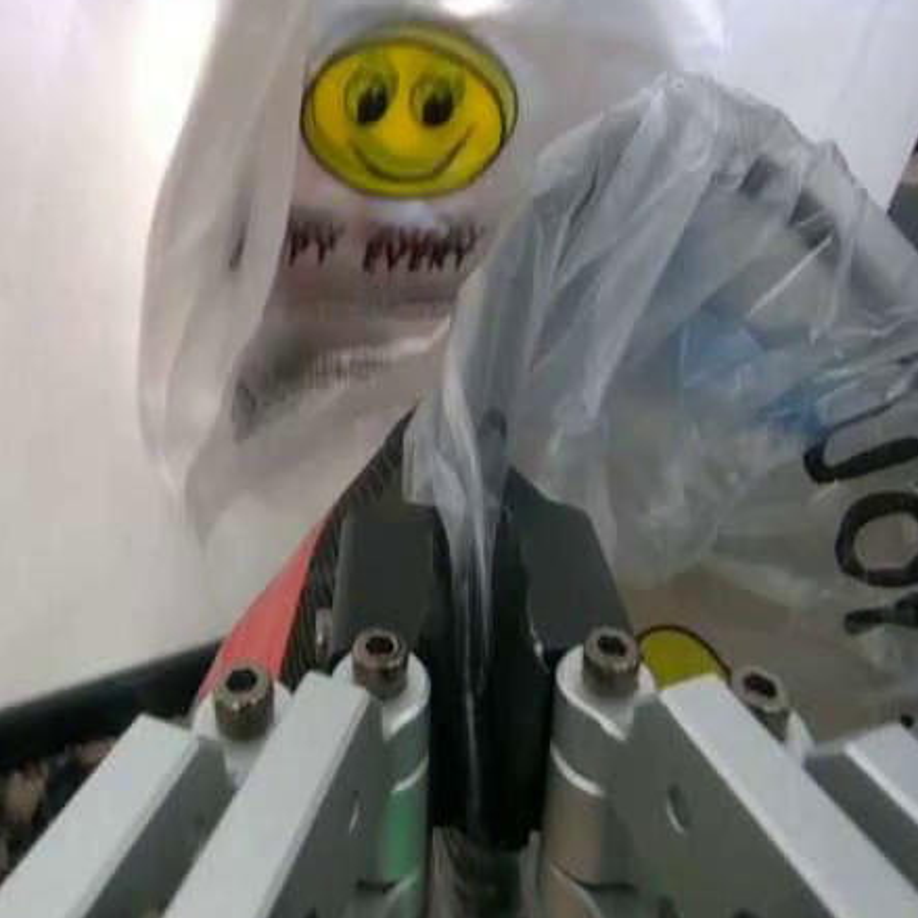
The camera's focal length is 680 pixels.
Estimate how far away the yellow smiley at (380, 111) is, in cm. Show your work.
True span ~ 11.2 cm
Edges: (302, 111), (515, 111)
Span in the image = 515 - 302 = 213 px
Depth = focal length * true span / span in the image = 680 * 11.2 / 213 = 35.8 cm
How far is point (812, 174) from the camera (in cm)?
16.3
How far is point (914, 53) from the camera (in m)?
0.53
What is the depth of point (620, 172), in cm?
14.0
